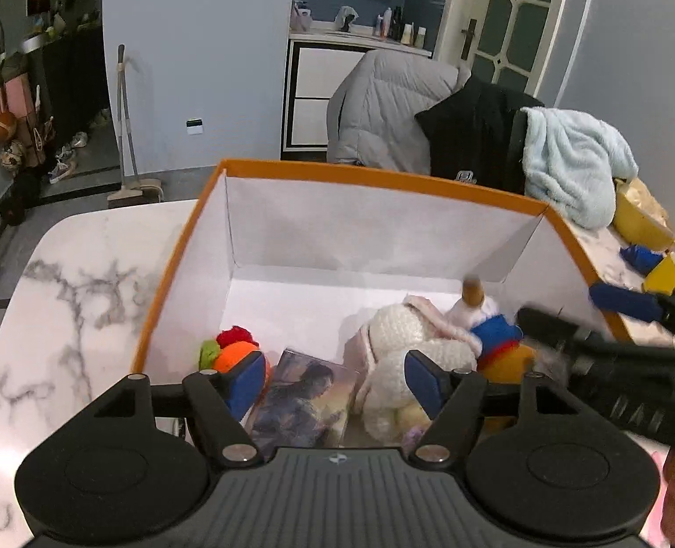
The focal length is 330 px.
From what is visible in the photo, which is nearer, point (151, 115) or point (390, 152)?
point (390, 152)

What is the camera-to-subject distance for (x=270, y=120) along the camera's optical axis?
1.387 m

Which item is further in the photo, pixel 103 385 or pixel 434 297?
pixel 434 297

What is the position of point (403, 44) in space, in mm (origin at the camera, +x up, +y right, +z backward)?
(1102, 315, -1265)

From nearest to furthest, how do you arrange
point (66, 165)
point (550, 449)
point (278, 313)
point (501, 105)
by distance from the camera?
point (550, 449) < point (278, 313) < point (501, 105) < point (66, 165)

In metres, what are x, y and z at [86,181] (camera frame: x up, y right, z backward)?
(0.546, -1.451, -1.434)

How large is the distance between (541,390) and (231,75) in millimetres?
1499

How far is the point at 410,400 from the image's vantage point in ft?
0.538

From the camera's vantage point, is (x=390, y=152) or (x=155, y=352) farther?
(x=390, y=152)

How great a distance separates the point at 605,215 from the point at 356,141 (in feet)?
1.701

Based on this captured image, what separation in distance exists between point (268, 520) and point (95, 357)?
23.9cm

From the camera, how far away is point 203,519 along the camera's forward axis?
3.9 cm

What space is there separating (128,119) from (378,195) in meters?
1.421

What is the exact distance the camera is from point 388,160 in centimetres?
67.7

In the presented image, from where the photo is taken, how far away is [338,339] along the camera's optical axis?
24.0 cm

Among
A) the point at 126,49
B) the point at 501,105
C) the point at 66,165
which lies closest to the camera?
the point at 501,105

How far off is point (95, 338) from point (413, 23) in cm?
175.3

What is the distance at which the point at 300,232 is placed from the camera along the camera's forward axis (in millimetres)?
255

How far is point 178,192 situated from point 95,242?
123.7 cm

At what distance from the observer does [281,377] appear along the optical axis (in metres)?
0.187

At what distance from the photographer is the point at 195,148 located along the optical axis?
1.377 metres

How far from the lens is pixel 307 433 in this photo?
6.57 inches

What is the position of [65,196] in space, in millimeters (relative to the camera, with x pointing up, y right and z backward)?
(455, -1548, -1345)
